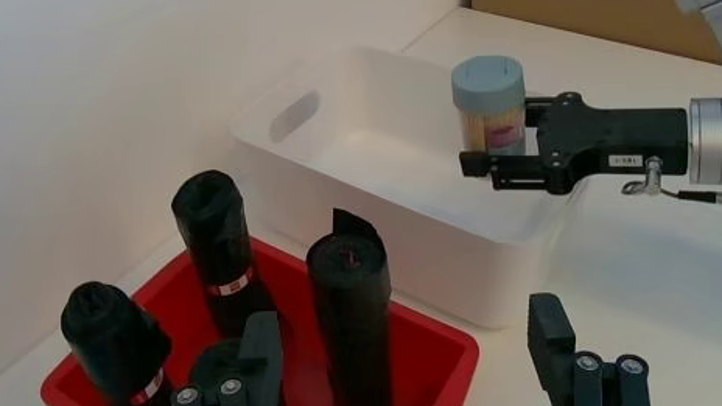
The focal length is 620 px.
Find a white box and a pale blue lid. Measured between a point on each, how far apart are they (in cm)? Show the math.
White box: pixel (357, 134), depth ≈ 70.9 cm
Pale blue lid: pixel (489, 84), depth ≈ 41.8 cm
Gap in the image plane ≈ 10.8 cm
Depth gap = 70.9 - 41.8 = 29.1 cm
Distance = √(gap in the image plane² + depth gap²) = √(10.8² + 29.1²) = 31.0 cm
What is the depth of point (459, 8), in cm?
101.3
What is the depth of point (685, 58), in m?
0.856
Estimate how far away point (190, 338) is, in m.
0.494
